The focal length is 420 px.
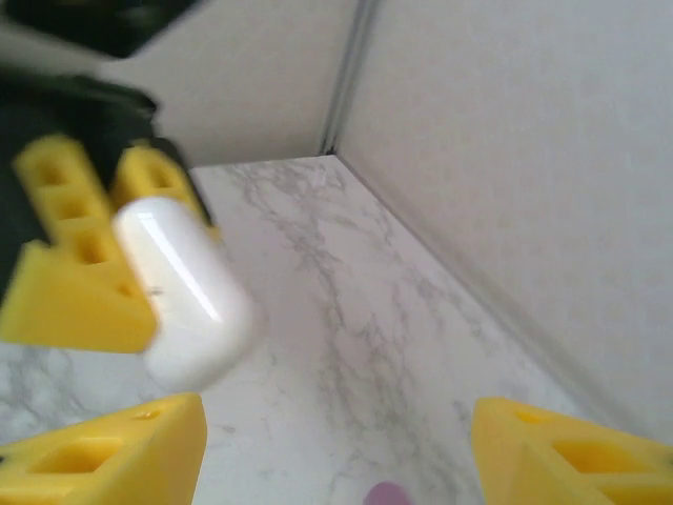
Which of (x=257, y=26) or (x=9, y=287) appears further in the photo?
(x=257, y=26)

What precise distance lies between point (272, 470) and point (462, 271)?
0.449 m

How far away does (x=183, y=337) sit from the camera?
4.67 inches

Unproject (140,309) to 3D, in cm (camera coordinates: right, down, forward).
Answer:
(-5.5, 1.5, 11.7)

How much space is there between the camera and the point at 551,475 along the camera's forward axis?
61 millimetres

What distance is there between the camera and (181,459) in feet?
0.266

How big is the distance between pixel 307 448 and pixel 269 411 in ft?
0.182

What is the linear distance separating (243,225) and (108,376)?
11.78 inches

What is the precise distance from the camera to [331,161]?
0.878 m

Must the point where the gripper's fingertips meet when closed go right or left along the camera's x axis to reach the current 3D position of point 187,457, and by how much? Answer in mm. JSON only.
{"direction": "left", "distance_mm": 31}

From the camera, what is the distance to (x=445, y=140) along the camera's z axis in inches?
27.15

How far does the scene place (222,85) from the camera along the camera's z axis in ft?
2.393

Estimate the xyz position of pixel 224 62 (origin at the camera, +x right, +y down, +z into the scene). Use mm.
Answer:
(-190, -328, 700)

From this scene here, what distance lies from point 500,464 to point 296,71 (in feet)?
2.677

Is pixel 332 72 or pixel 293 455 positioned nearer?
pixel 293 455

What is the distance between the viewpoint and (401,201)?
0.806 metres

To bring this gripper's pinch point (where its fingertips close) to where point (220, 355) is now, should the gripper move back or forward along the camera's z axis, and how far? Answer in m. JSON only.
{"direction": "forward", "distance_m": 0.025}

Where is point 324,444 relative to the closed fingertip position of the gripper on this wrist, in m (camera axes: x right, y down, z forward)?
(-0.013, 0.163, 0.342)

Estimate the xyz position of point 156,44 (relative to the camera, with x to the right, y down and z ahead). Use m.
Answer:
(-0.273, -0.320, 0.624)

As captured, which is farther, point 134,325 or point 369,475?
point 369,475

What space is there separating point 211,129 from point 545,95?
561mm

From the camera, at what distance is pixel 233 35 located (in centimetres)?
67.7

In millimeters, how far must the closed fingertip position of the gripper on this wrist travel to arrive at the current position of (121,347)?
69

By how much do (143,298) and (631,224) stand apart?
551 millimetres

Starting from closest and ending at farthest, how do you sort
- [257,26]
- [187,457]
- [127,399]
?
1. [187,457]
2. [127,399]
3. [257,26]

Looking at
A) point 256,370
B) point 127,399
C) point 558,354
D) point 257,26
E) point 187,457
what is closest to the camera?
point 187,457

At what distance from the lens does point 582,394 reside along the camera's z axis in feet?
1.891
